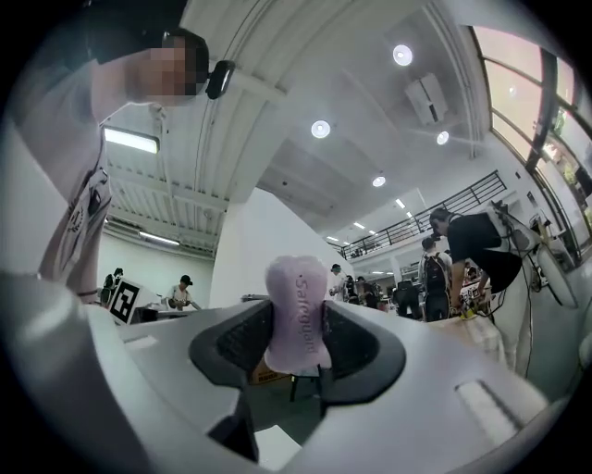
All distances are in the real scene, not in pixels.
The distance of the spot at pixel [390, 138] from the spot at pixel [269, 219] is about 5.20 m.
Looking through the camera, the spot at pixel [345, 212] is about 7.56 m away.
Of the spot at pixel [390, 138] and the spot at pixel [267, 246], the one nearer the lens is the spot at pixel [267, 246].
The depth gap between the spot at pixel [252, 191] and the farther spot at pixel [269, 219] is 1.40 m.
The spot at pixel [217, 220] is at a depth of 2.97 m.
